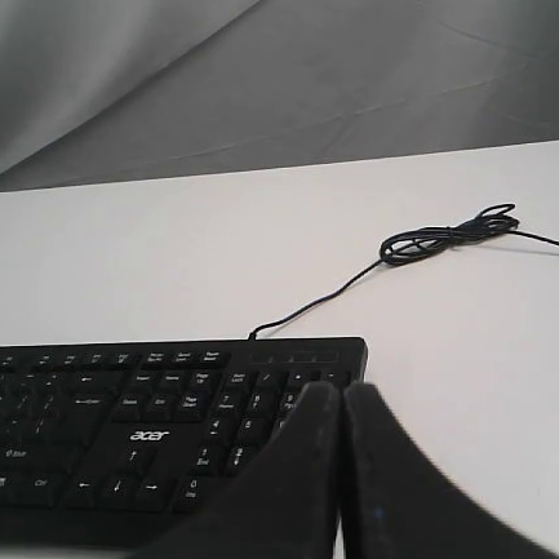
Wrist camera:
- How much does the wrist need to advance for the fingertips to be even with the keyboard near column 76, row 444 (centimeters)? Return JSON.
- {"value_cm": 20.9}
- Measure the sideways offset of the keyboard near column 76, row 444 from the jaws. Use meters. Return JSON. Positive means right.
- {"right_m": -0.143}
